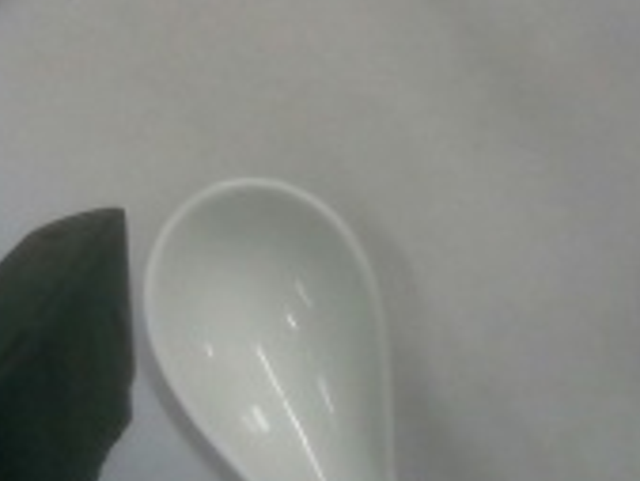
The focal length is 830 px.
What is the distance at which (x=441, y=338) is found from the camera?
0.17 meters

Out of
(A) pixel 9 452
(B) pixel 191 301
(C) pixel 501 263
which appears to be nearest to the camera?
(A) pixel 9 452

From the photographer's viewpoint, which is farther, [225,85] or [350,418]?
[225,85]

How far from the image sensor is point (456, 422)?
0.17m

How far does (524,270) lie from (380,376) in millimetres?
40

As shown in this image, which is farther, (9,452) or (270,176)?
(270,176)

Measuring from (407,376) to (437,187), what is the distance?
4.0 centimetres

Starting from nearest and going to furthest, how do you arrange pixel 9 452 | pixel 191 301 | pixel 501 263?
1. pixel 9 452
2. pixel 191 301
3. pixel 501 263

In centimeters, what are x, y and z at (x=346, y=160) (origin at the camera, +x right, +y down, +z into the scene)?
(0.6, -1.7, 17.6)

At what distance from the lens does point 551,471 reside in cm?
16.3

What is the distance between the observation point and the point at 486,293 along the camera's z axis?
17.1cm

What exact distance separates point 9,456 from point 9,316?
0.01m

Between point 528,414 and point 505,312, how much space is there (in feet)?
0.07

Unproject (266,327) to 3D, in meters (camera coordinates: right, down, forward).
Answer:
(-0.010, 0.016, 0.154)

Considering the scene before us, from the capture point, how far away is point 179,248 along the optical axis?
15.0 cm

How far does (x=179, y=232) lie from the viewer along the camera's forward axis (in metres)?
0.15

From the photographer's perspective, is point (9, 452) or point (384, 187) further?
point (384, 187)

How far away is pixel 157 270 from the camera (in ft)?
0.49

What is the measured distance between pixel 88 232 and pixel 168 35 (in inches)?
3.98

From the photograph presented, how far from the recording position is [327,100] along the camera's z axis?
17.9 centimetres

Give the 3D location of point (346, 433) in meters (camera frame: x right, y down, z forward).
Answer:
(0.005, 0.037, 0.158)

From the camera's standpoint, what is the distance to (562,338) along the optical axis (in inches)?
6.65

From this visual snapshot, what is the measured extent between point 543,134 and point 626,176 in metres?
0.02
